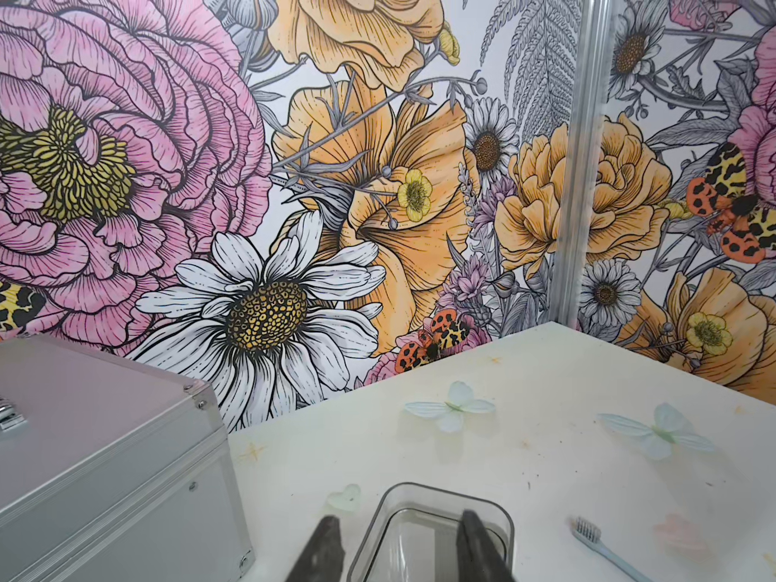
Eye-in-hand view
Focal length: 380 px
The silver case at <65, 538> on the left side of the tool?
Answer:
Yes.
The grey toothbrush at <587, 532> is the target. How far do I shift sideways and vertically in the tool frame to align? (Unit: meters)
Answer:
0.157 m to the right; 0.204 m down.
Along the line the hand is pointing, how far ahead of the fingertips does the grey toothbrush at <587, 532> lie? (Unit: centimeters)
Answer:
14.8 cm.
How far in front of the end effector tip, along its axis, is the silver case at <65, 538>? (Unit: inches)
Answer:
2.4 in.
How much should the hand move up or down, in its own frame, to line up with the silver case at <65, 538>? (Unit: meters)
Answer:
0.086 m down.
